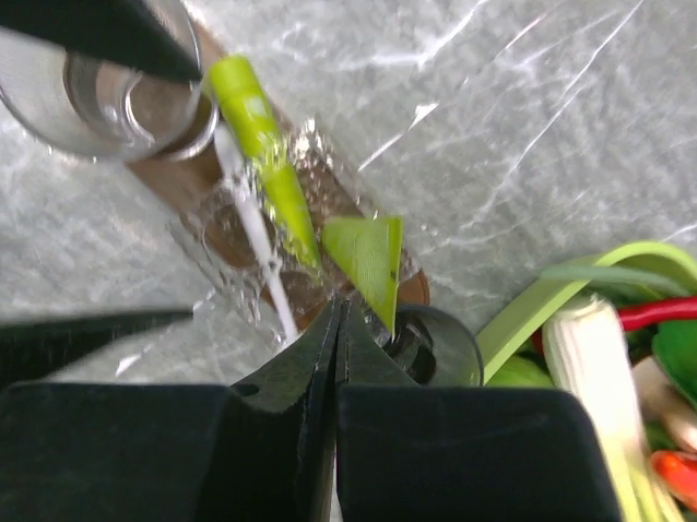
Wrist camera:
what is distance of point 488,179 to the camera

approximately 35.0 cm

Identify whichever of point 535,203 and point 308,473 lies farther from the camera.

point 535,203

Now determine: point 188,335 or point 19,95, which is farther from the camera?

point 188,335

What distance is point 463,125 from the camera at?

approximately 34.1 cm

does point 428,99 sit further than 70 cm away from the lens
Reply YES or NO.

NO

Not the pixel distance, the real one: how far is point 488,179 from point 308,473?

approximately 32.8 cm

